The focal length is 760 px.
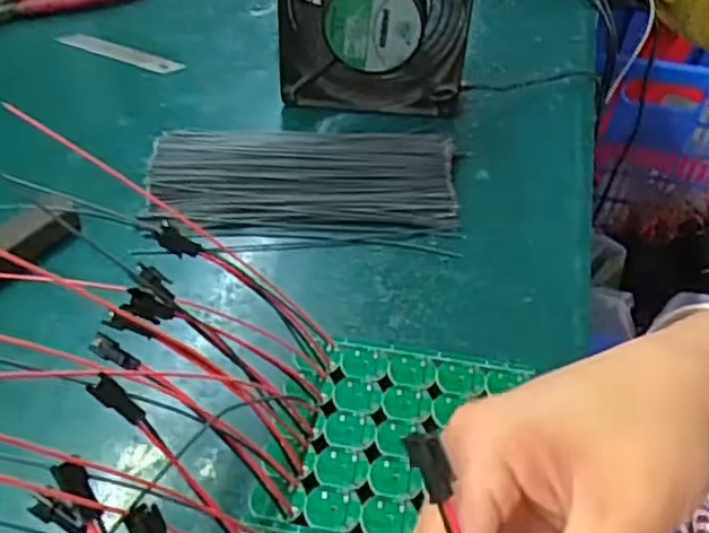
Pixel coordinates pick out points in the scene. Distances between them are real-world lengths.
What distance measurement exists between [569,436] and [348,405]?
138mm

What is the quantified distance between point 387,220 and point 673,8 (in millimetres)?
1094

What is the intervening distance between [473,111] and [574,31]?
0.563 feet

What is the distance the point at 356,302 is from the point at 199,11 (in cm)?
32.7

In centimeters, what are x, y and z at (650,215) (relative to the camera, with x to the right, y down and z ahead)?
(52.9, -9.2, 135.4)

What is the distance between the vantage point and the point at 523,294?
39.5cm

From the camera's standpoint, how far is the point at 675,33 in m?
1.346

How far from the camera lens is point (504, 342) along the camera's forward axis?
37.1 centimetres

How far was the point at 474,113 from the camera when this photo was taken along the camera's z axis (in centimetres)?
51.5

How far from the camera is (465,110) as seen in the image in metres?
0.513

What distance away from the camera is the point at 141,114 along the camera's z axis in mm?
500

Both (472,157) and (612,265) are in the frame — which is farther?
(612,265)

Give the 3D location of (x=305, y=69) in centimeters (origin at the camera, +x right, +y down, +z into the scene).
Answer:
(-3.2, -13.0, 50.0)

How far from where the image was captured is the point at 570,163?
19.47 inches

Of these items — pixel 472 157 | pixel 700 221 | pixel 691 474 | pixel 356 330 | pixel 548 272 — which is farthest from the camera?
pixel 700 221

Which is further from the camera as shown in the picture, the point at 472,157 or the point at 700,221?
the point at 700,221

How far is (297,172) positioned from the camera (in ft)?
1.462

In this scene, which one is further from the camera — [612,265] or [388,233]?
[612,265]

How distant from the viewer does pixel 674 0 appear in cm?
128.3

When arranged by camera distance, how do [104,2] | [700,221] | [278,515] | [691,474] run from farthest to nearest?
[700,221] > [104,2] > [278,515] > [691,474]

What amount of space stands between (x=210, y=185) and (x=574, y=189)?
0.727 feet

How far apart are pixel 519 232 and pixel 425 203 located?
0.056m

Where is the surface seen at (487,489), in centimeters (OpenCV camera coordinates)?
(3.5, 6.0, 20.2)
